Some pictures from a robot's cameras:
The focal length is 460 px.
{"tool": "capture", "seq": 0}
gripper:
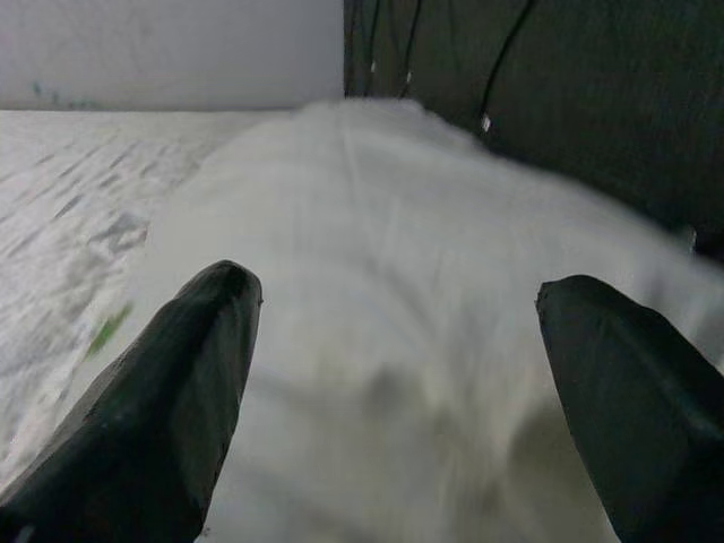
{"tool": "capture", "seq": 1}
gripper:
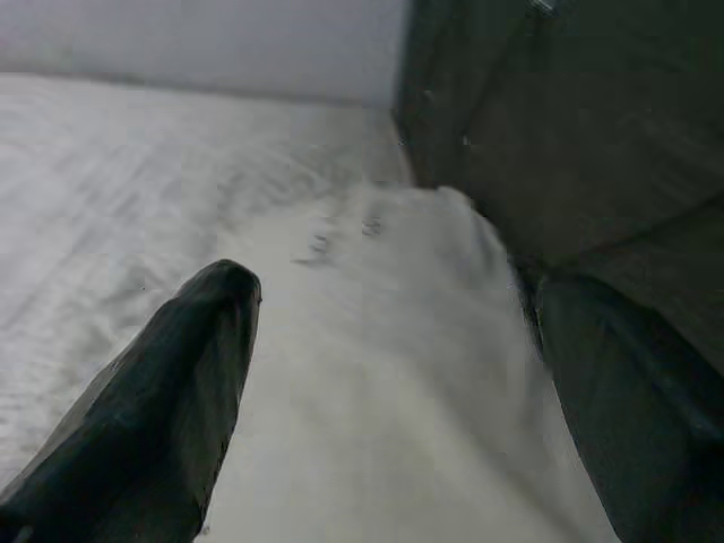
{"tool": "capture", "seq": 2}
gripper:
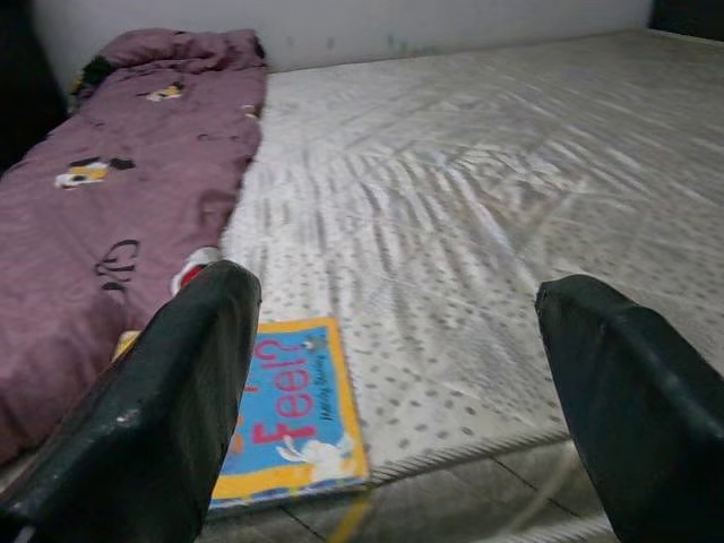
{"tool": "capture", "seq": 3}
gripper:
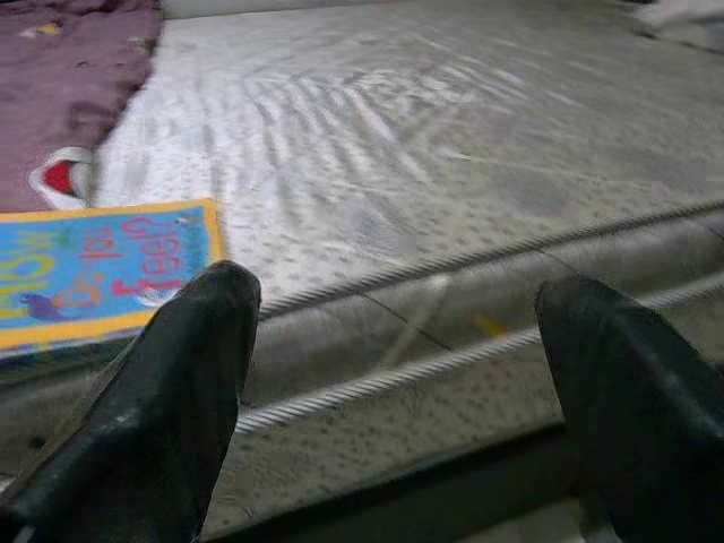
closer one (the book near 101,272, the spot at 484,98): The book near 101,272
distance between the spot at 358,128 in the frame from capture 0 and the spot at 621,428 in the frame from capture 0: 37.0 cm
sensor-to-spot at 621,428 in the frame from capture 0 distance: 7.3 cm
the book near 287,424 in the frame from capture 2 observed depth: 33.4 cm
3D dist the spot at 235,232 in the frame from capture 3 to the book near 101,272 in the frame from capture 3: 10.6 cm
